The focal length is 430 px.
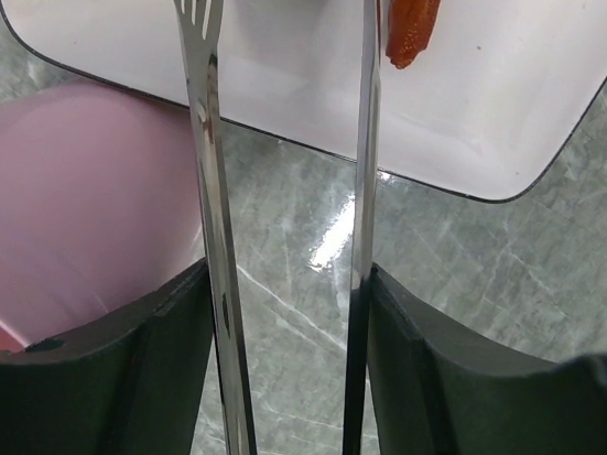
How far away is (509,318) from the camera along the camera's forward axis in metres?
0.281

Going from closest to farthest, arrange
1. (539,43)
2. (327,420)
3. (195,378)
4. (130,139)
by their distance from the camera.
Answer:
(195,378), (130,139), (539,43), (327,420)

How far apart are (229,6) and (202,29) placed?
0.193 feet

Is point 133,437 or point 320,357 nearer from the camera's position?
point 133,437

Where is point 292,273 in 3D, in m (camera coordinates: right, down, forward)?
(-0.007, 0.028, 0.266)

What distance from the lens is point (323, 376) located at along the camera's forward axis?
30.7 cm

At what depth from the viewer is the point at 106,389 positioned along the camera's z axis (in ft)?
0.224

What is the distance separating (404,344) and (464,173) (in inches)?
5.61

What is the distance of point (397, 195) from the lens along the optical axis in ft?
0.790

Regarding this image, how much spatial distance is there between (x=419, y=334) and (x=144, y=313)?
0.192ft

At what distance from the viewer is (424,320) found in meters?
0.093

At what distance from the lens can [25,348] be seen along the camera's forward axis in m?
0.081

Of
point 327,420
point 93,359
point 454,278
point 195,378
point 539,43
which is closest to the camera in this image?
point 93,359

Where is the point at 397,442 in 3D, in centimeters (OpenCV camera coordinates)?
(2.0, 4.5, 9.1)

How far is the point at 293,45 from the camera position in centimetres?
18.9

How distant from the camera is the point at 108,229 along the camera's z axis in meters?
0.122

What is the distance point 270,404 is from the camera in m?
0.321

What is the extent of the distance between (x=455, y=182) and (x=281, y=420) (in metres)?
0.227

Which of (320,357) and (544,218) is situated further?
(320,357)

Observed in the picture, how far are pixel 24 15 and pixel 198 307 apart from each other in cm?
14.6

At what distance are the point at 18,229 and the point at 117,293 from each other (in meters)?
0.029

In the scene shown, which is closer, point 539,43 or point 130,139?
point 130,139

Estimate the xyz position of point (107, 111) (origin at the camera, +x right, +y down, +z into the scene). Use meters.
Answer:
(-0.076, -0.045, 0.167)
